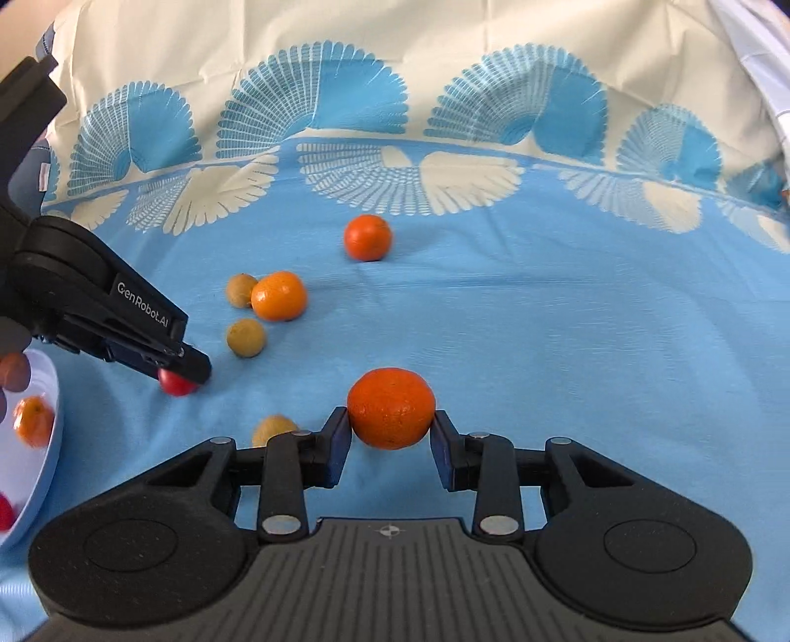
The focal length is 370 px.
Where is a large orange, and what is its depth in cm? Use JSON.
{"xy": [390, 404], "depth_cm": 12.2}
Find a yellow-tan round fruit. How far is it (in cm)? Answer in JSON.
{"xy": [245, 337], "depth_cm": 22.0}
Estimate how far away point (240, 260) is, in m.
0.298
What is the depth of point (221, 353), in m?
0.228
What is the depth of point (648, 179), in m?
0.409
